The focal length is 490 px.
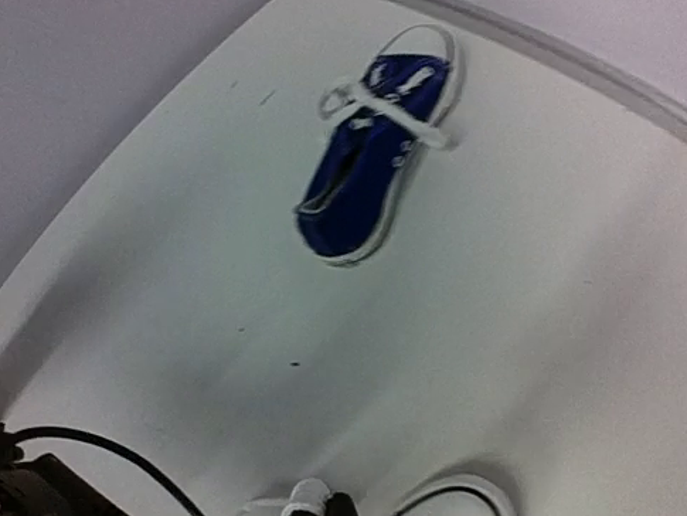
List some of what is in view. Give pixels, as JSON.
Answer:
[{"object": "lace strand", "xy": [305, 496]}]

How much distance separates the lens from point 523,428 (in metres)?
0.304

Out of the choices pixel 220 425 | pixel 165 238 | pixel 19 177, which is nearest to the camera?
pixel 220 425

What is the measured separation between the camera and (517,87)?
1.367 feet

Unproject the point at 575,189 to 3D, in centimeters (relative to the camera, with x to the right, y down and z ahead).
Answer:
(18.6, -5.5, 36.0)

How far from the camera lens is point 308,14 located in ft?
1.833

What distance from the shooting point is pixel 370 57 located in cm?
49.1

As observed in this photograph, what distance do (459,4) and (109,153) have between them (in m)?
0.481

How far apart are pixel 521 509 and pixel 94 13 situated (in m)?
0.645

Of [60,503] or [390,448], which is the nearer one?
[60,503]

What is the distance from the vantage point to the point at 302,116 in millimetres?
485

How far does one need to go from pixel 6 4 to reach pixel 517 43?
550 mm

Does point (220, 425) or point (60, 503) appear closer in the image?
point (60, 503)

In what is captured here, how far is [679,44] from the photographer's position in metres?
0.322

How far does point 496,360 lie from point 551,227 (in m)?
0.112

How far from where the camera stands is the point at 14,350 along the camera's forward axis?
497mm

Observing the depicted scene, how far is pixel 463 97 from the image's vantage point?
431mm

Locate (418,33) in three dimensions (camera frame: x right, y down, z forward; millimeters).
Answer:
(72, -212, 425)
